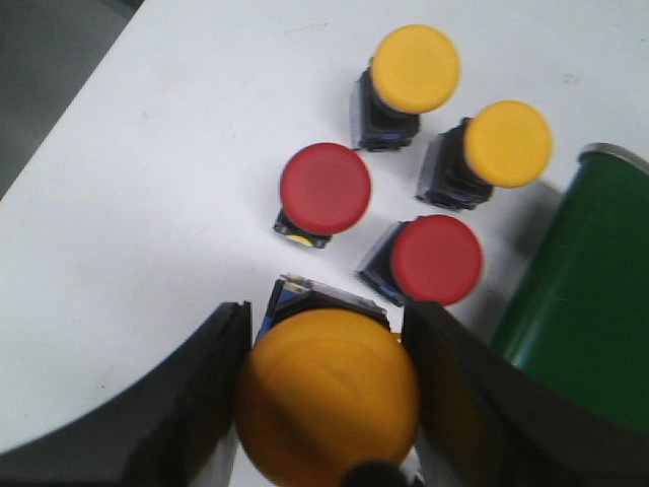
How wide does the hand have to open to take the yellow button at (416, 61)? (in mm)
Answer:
Approximately 36mm.
